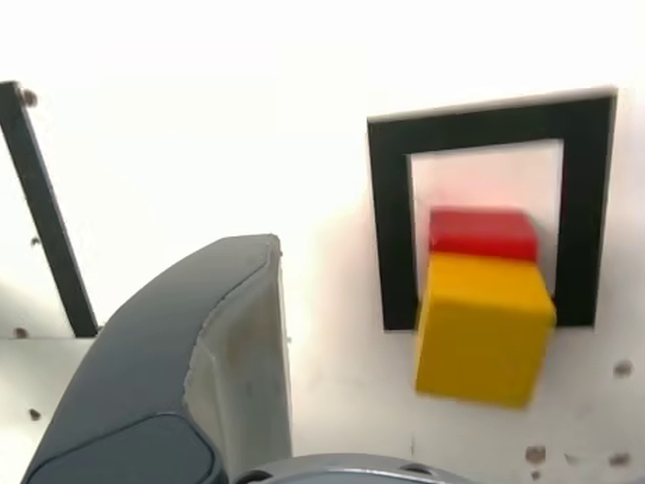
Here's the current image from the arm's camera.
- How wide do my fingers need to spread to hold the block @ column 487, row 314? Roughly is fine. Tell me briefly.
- Something like 4 cm.
